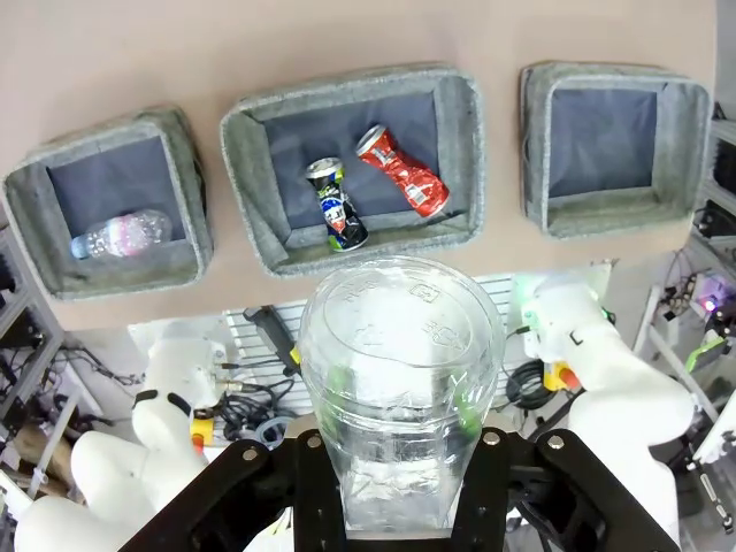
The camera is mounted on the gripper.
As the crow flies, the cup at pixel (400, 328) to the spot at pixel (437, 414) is 2.4 centimeters.
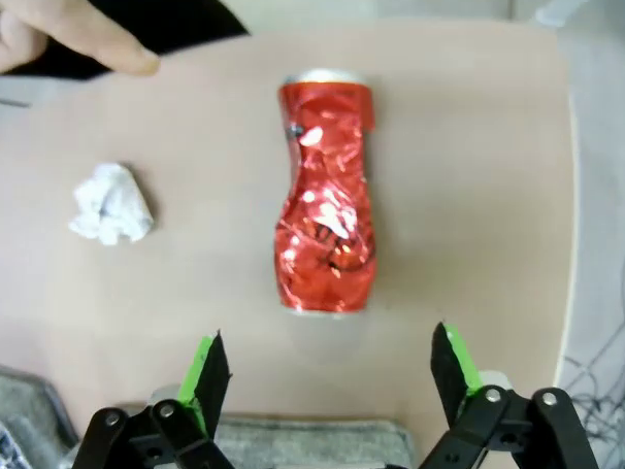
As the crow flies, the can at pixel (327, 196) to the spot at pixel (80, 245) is 21.4 centimeters.
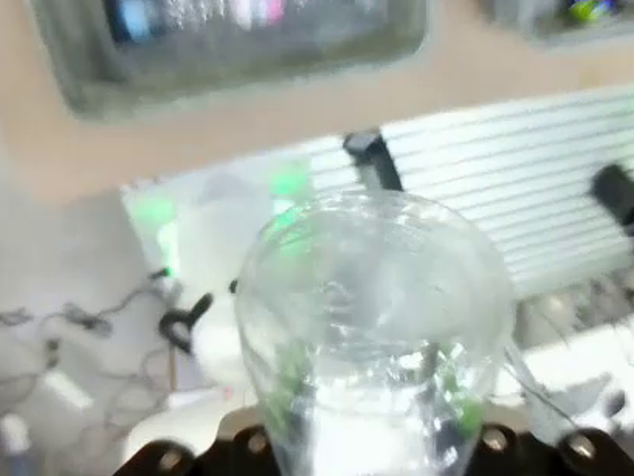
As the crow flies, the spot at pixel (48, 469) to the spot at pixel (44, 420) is 44.9 centimeters.
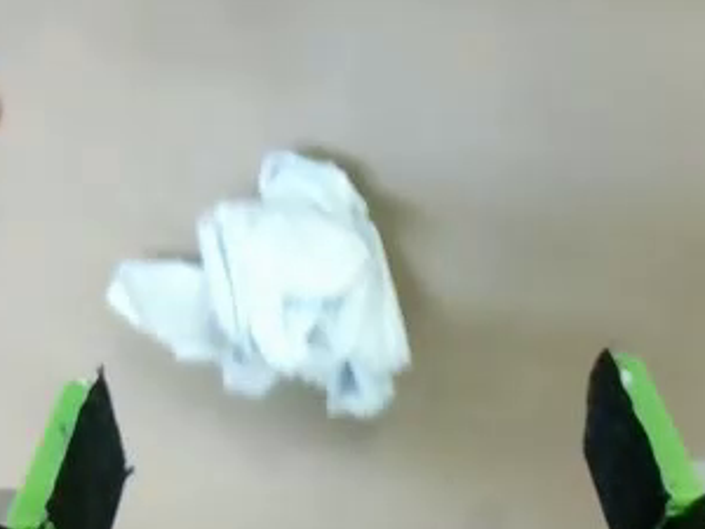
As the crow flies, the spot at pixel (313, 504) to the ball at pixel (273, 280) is 7.6 centimeters.
